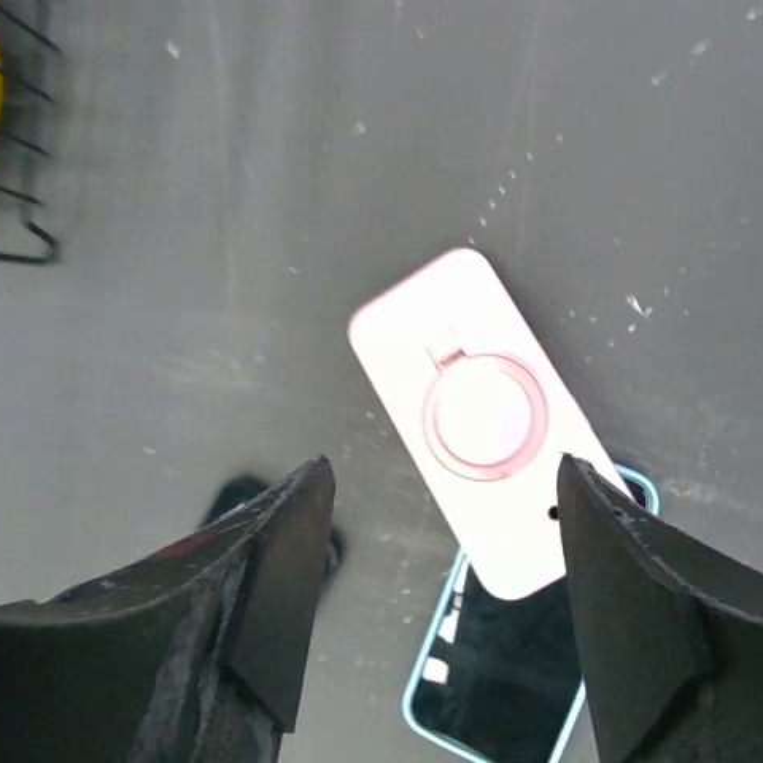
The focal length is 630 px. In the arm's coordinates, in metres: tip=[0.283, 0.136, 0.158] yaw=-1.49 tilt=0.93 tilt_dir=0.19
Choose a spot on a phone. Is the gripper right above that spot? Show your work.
Phone: pixel (495, 692)
Spot straight below the gripper: (491, 446)
Offset right in the image: about 0.000 m
Offset up in the image: about -0.114 m
Image right, in the arm's axes = (cos(yaw), sin(yaw)) = (cos(-1.49), sin(-1.49)) = (0.081, -0.997)
Image up, in the arm's axes = (-sin(yaw), cos(yaw)) = (0.997, 0.081)
Move = offset right * image right + offset up * image up = 0.000 * (0.081, -0.997) + (-0.114) * (0.997, 0.081) = (-0.114, -0.009) m
Target = tip + move = (0.283, 0.136) + (-0.114, -0.009) = (0.169, 0.127) m
Length of the move = sqrt((-0.114)^2 + (-0.009)^2) = 0.114 m
Lined up (within 0.02 m)? 0.114 >= 0.02, so no
